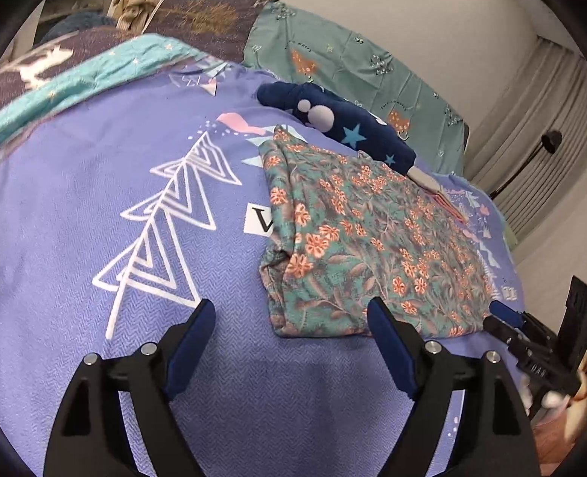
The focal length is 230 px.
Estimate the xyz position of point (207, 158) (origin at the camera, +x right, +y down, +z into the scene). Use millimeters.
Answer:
(-82, -76, 200)

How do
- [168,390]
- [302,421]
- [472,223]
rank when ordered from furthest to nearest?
[472,223] → [302,421] → [168,390]

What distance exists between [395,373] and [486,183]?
175.6 centimetres

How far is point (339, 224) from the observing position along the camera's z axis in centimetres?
19.6

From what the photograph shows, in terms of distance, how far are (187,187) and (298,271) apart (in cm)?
10.9

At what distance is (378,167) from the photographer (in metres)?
0.353

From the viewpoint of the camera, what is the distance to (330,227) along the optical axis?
7.31 inches

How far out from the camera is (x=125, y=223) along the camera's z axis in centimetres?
13.8

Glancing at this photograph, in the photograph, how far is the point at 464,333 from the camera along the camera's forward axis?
19.7 centimetres

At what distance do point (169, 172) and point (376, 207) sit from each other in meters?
0.232

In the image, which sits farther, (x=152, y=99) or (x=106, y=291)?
(x=152, y=99)

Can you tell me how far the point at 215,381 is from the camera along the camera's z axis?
0.097 metres

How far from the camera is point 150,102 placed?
269mm

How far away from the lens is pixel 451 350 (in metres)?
0.178

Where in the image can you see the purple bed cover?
[108, 183]

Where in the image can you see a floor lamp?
(548, 142)

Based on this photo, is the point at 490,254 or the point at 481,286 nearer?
the point at 481,286

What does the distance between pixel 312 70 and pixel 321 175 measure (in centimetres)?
92.7

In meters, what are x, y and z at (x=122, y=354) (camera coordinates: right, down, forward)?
(-0.086, 0.059, 0.081)
